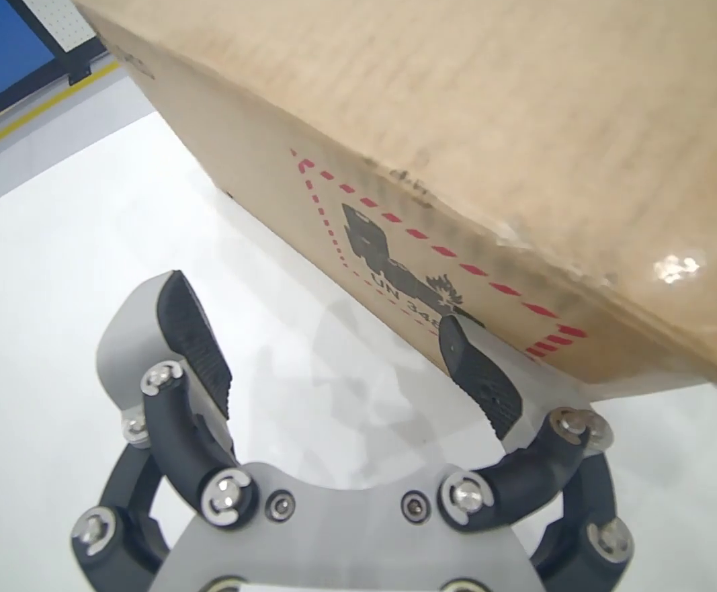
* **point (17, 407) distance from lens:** 24.6 cm
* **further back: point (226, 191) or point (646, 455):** point (226, 191)
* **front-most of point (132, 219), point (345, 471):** point (345, 471)
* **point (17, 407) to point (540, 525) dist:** 39.3 cm
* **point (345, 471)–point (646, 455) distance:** 17.7 cm
